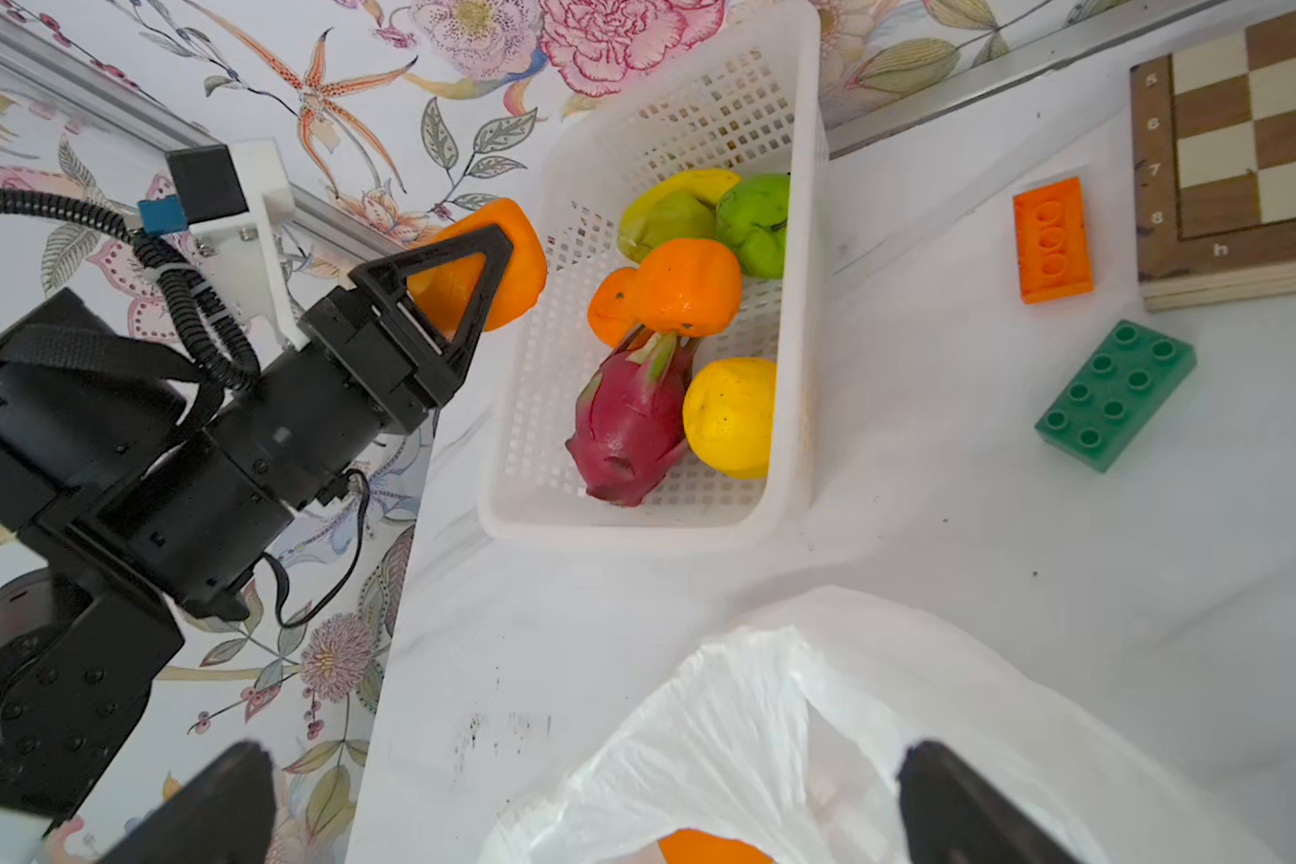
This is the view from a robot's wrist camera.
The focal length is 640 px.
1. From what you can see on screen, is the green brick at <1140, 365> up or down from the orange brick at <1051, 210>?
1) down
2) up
1) down
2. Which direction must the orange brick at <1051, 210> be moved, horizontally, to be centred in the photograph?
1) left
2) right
1) left
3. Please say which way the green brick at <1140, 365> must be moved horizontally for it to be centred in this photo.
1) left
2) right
1) left
